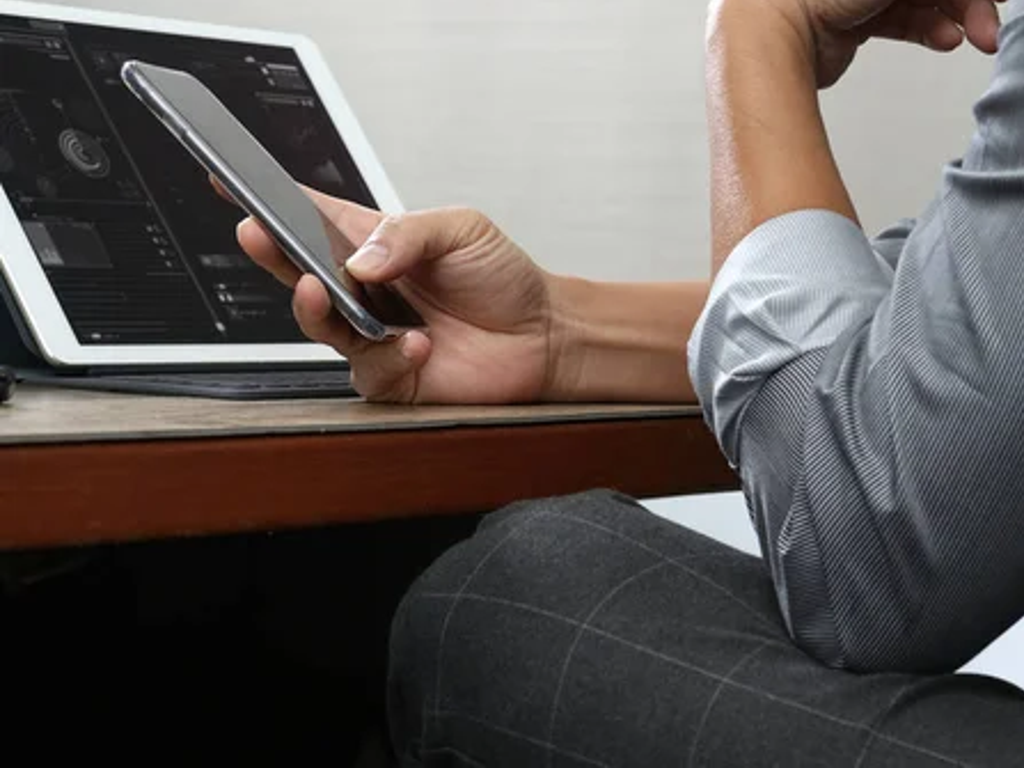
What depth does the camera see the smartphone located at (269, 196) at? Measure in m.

Its depth is about 1.045 metres.

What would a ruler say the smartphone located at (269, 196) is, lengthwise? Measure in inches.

around 5.6 inches

